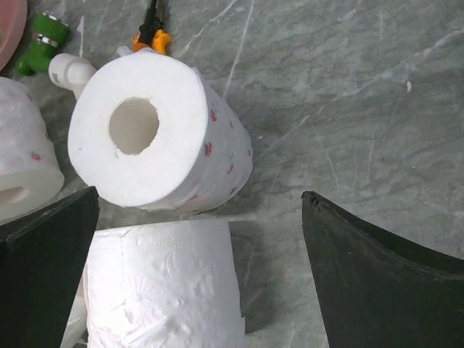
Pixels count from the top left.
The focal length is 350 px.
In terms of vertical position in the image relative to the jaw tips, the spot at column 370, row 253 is further down.
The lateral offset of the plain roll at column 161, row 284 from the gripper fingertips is 1.0 inches left.
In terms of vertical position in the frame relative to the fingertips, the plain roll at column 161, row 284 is further down.
